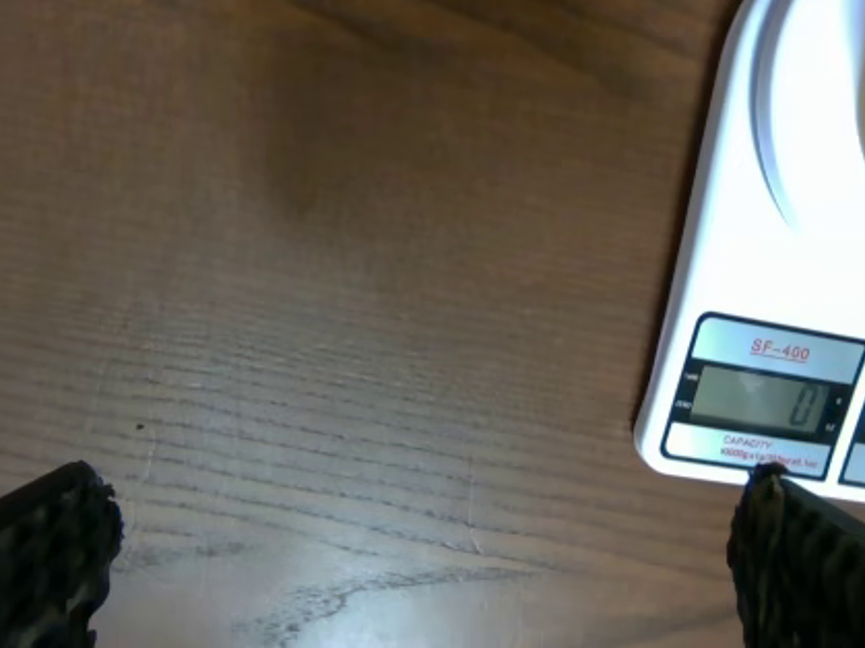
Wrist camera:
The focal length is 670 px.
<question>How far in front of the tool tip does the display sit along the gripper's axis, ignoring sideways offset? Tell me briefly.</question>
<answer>124 mm from the fingertips.</answer>
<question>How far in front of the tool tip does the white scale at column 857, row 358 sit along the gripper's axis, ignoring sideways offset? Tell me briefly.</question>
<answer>132 mm from the fingertips.</answer>
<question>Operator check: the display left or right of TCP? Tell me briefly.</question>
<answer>Right.</answer>
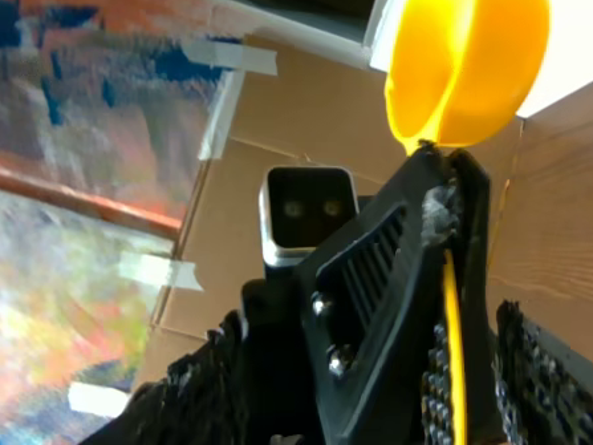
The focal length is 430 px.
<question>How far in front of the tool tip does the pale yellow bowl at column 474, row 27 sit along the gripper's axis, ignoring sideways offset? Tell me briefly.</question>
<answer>40 mm from the fingertips.</answer>
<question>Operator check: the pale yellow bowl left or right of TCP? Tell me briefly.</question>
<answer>Right.</answer>
